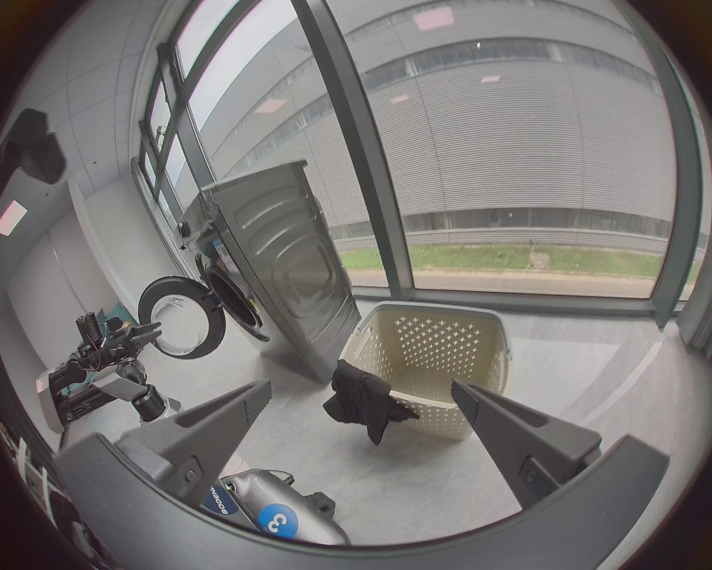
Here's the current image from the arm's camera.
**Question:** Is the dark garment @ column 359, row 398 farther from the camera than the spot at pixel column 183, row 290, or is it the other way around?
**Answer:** the spot at pixel column 183, row 290

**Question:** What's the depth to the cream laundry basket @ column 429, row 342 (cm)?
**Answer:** 58.8 cm

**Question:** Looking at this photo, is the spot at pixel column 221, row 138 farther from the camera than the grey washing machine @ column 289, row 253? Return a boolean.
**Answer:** true

